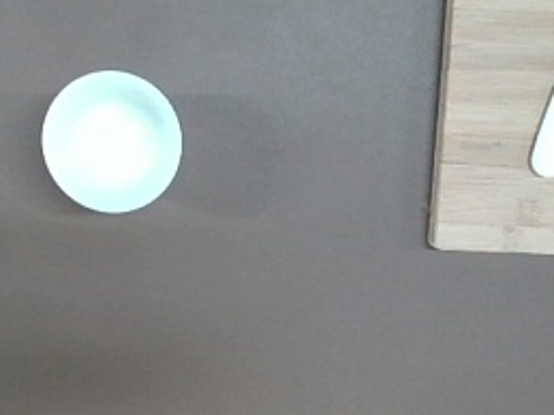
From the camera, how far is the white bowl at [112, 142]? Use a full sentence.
From the viewpoint of this photo, the white bowl at [112, 142] is 48.6 cm away.

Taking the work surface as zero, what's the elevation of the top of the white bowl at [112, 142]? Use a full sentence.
Measured up from the work surface, the highest point of the white bowl at [112, 142] is at 5.9 cm.

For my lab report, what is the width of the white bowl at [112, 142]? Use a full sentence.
To fit around the white bowl at [112, 142], the fingers should spread 7.9 cm.

